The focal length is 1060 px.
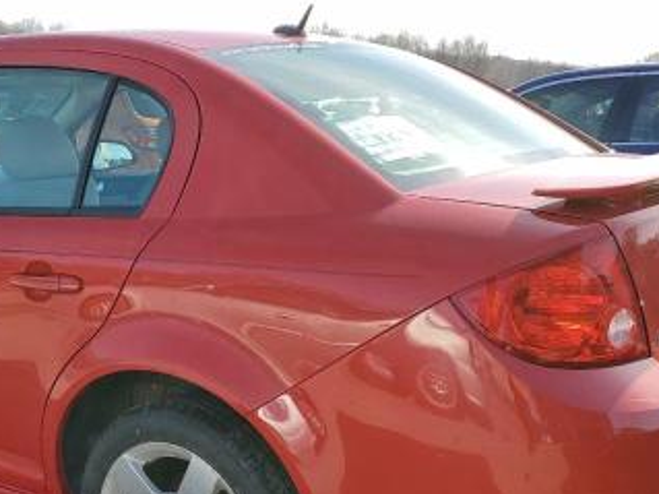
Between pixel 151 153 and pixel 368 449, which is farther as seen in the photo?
pixel 151 153

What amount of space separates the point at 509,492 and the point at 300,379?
1.69ft

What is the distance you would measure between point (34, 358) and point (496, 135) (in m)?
1.44

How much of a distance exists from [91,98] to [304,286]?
1002 millimetres

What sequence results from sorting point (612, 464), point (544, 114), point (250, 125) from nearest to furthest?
1. point (612, 464)
2. point (250, 125)
3. point (544, 114)

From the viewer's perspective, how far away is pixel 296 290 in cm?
239

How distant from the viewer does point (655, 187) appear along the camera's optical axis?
7.96ft

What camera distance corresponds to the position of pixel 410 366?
225 centimetres

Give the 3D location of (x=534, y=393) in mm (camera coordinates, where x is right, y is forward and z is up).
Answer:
(407, 2166, -295)

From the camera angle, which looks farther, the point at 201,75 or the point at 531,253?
the point at 201,75

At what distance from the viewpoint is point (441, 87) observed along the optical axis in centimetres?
337

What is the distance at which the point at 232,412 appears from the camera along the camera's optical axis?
2.56 m

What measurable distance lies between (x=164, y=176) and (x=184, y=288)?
1.13ft

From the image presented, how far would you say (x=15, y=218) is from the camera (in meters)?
2.95

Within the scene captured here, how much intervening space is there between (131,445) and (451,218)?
3.33 ft

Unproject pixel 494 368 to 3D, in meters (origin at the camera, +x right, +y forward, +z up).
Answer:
(0.33, 2.18, -0.25)

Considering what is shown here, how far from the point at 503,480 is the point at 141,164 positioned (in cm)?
126

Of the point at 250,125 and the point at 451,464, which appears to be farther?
the point at 250,125

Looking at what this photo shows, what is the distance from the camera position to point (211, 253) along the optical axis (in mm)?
2536

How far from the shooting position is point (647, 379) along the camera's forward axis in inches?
90.5

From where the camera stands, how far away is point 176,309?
256 centimetres

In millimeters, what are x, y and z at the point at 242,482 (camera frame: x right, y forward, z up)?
(-205, 2494, -560)

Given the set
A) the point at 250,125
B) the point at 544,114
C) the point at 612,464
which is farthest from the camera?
the point at 544,114
